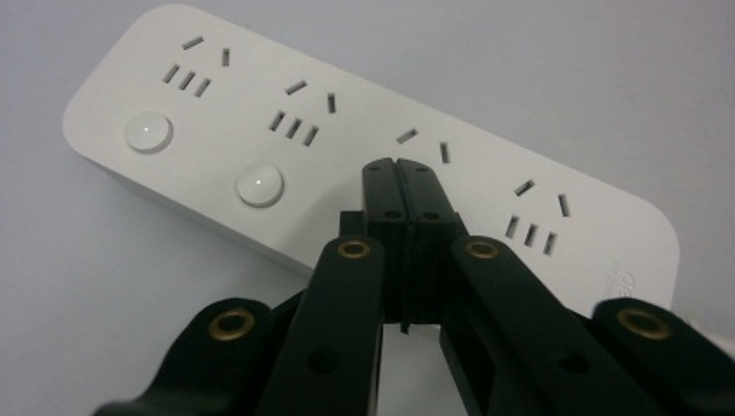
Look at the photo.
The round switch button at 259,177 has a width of 15 mm.
